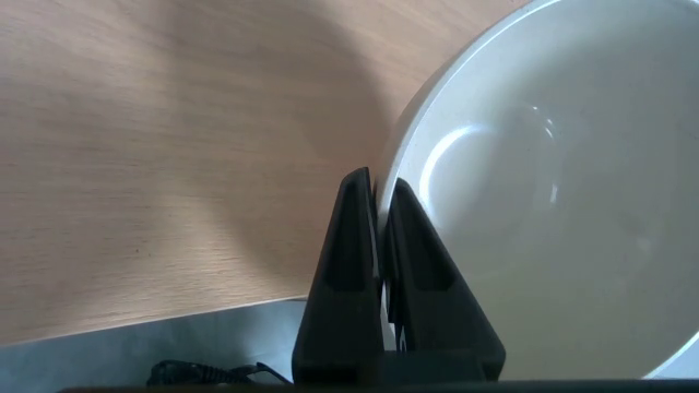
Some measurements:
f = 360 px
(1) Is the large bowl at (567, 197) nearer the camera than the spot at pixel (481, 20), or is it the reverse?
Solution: large bowl at (567, 197)
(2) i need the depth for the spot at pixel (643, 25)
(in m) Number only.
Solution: 0.14
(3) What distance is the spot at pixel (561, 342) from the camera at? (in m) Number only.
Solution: 0.17
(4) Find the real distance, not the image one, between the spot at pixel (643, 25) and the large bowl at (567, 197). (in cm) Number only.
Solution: 8
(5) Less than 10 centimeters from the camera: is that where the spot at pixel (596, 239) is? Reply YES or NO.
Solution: NO
